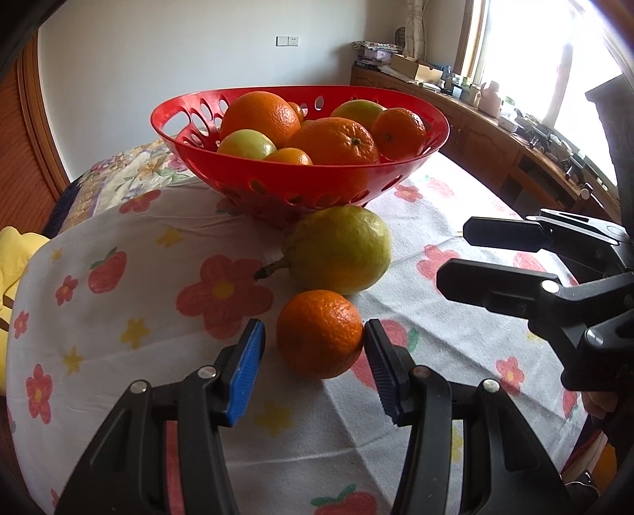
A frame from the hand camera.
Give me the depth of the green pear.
Around 12.6 cm.

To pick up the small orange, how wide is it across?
Around 4.1 cm across.

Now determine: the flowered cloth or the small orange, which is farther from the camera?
The flowered cloth sits farther back.

